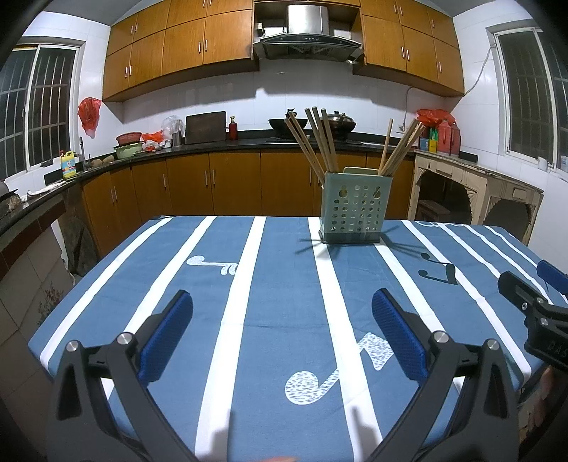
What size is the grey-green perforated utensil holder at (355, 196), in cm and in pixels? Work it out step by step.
Real size ~ 15.9 cm
Edges: (352, 243), (359, 167)
Size in pixels = sqrt((359 - 352)**2 + (243 - 167)**2) = 76 px
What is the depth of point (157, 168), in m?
1.502
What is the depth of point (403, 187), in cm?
151.7
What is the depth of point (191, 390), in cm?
16.0
